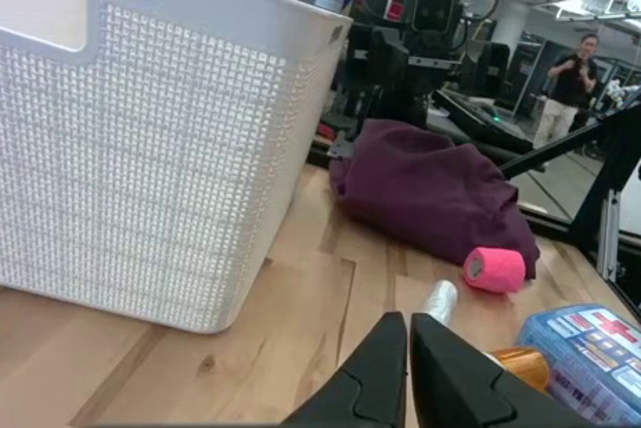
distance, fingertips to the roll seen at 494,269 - 16 in
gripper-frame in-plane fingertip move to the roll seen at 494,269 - right: 5 in; down: 5 in
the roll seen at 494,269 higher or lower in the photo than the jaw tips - higher
